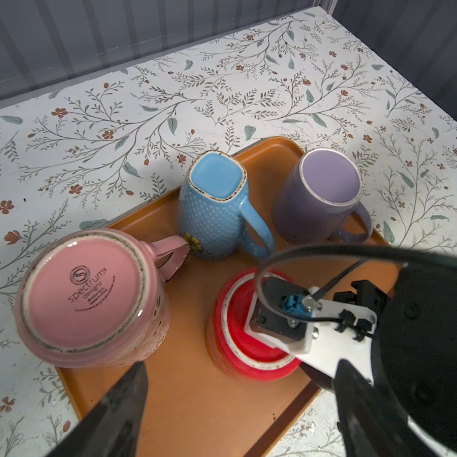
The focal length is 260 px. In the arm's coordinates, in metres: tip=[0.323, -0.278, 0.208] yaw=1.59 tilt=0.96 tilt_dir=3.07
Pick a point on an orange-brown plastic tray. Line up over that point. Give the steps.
Orange-brown plastic tray: at (191, 399)
Where the gripper would land: (213, 376)
Gap right in the image: about -0.020 m
Gap up in the image: about -0.019 m
Image right, in the arm's axes = (cos(yaw), sin(yaw)) = (cos(1.59), sin(1.59)) = (-0.019, 1.000)
Image up, in the arm's axes = (-sin(yaw), cos(yaw)) = (-1.000, -0.019)
Move = gap right * image right + gap up * image up = -0.020 * (-0.019, 1.000) + (-0.019) * (-1.000, -0.019) = (0.019, -0.020) m
New position = tip + move = (0.323, -0.278) + (0.019, -0.020) = (0.342, -0.298) m
Length of the move = sqrt(0.019^2 + (-0.020)^2) = 0.028 m
Lined up to begin with (within 0.02 m)? 0.028 >= 0.02, so no
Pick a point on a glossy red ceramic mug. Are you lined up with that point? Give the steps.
Glossy red ceramic mug: at (233, 316)
Where the gripper would land: (213, 376)
Gap right in the image: about 0.012 m
Gap up in the image: about 0.042 m
Image right, in the arm's axes = (cos(yaw), sin(yaw)) = (cos(1.59), sin(1.59)) = (-0.019, 1.000)
Image up, in the arm's axes = (-sin(yaw), cos(yaw)) = (-1.000, -0.019)
Move = gap right * image right + gap up * image up = 0.012 * (-0.019, 1.000) + 0.042 * (-1.000, -0.019) = (-0.042, 0.011) m
New position = tip + move = (0.323, -0.278) + (-0.042, 0.011) = (0.281, -0.267) m
Length of the move = sqrt((-0.042)^2 + 0.011^2) = 0.043 m
Lined up (within 0.02 m)? 0.043 >= 0.02, so no
